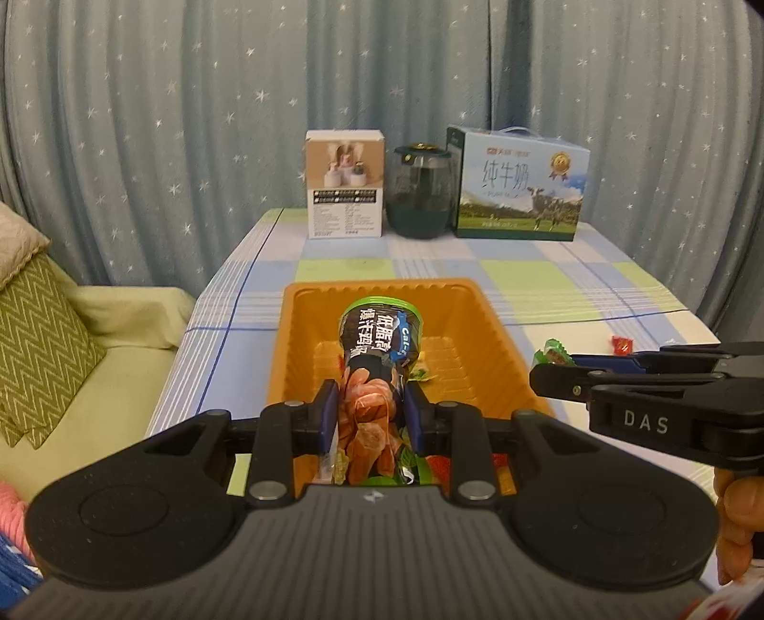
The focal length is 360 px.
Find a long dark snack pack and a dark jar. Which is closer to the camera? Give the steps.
Long dark snack pack: at (377, 363), depth ≈ 15.4 cm
Dark jar: at (420, 196), depth ≈ 61.5 cm
Comparison: 15.4 < 61.5
Answer: long dark snack pack
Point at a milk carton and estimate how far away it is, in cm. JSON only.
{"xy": [521, 184], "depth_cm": 61.2}
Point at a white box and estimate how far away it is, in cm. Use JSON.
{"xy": [345, 184], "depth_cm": 59.6}
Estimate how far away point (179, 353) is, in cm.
38.4
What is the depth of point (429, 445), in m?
0.097
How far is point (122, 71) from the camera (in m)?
0.612
